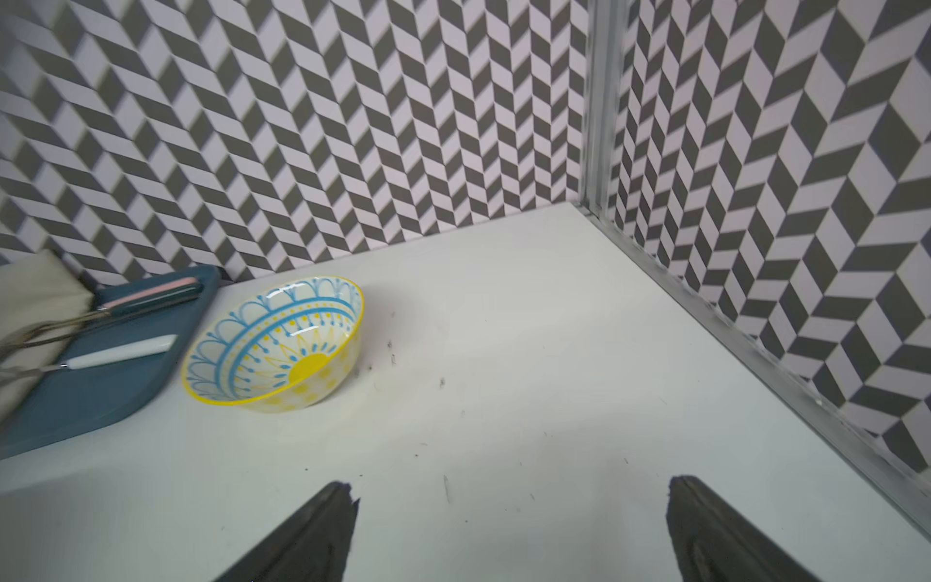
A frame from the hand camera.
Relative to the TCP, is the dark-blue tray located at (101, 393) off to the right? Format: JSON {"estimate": false}
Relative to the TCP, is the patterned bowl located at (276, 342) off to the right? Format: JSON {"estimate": false}
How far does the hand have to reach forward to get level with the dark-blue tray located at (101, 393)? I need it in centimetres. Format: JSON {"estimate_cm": 15.2}
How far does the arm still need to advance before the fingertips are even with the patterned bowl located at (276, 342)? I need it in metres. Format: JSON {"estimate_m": 0.176}
